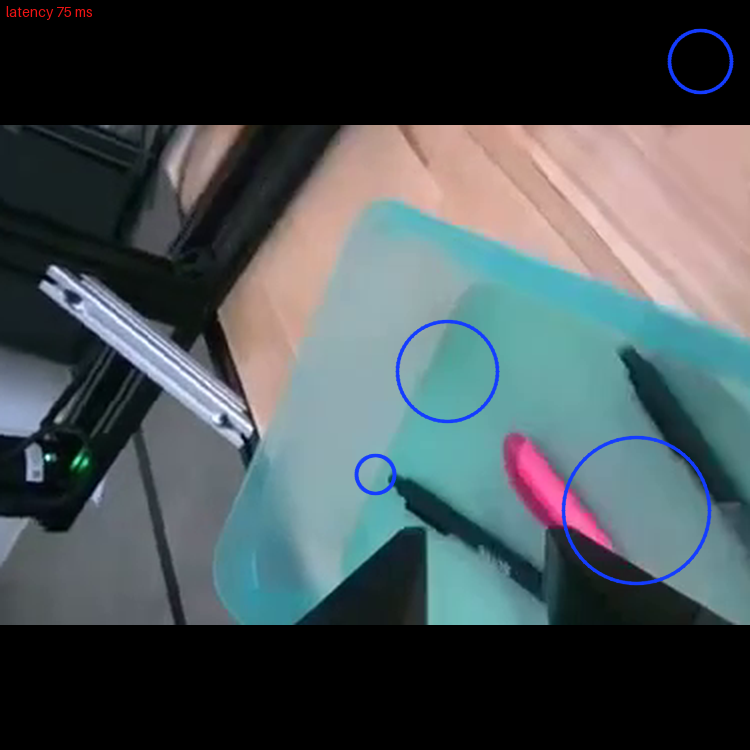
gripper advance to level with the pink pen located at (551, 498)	13.6 centimetres
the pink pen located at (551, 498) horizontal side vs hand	Right
